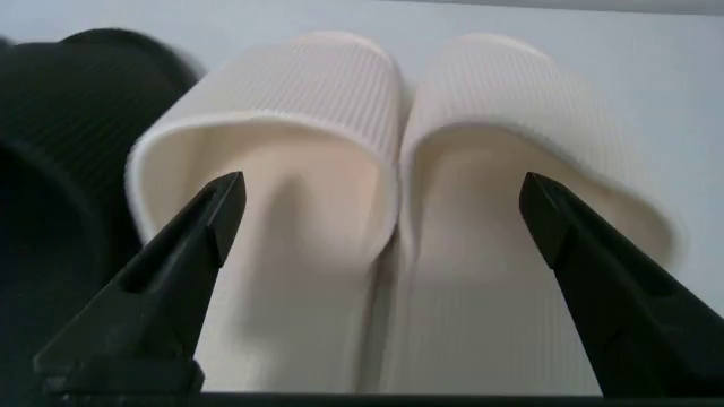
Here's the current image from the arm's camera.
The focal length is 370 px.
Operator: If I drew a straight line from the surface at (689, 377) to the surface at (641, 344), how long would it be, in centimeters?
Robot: 1.1
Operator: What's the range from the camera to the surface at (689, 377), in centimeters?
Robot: 6.2
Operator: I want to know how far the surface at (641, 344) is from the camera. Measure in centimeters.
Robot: 7.2
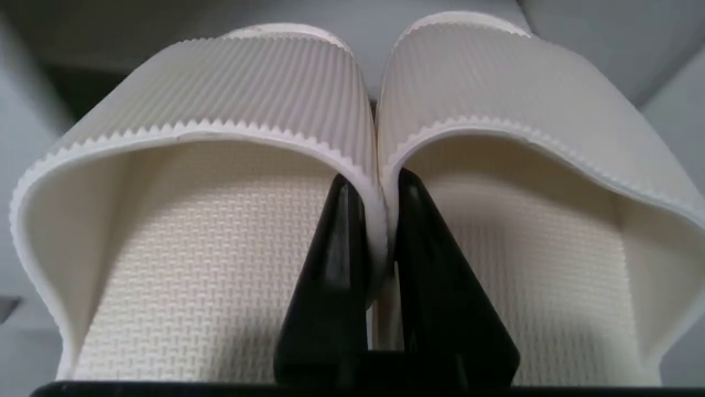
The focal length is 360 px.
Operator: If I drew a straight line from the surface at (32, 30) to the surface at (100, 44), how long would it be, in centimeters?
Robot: 3.5
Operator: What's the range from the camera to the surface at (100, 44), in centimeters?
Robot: 22.2
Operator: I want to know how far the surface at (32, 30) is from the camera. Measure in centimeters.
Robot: 21.2
